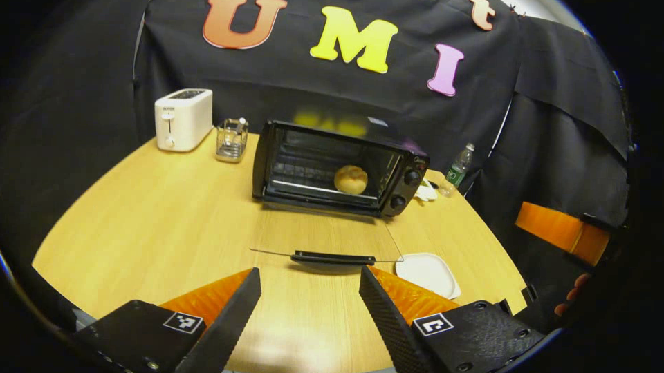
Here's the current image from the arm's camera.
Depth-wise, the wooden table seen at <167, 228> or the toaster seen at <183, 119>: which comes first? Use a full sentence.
Comparing how far the wooden table seen at <167, 228> and the toaster seen at <183, 119> are from the camera, the nearer is the wooden table.
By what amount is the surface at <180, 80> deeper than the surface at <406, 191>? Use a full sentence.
The difference in camera distance, the surface at <180, 80> minus the surface at <406, 191>, is 15.4 cm.
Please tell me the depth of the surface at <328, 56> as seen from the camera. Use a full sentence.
The camera is separated from the surface at <328, 56> by 71.4 cm.
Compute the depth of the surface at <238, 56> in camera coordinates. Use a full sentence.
The surface at <238, 56> is at a depth of 61.9 cm.
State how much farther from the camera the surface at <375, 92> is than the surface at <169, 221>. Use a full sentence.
The depth of the surface at <375, 92> exceeds that of the surface at <169, 221> by 52.0 cm.
